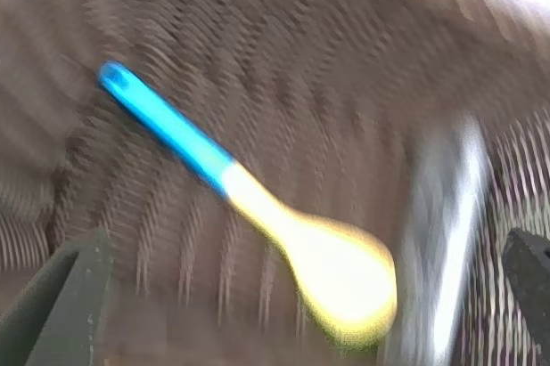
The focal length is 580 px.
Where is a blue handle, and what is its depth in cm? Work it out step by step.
Position in the image: (207, 158)
Edge pixels: (104, 64), (222, 172)
Apparent size = √((222 − 104)² + (172 − 64)²) = 160 px
True size ≈ 8.3 cm
Distance = focal length × true size / apparent size = 580 × 8.3 / 160 = 30.1 cm
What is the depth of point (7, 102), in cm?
23.3
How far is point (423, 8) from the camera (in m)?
0.267
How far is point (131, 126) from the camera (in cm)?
30.4
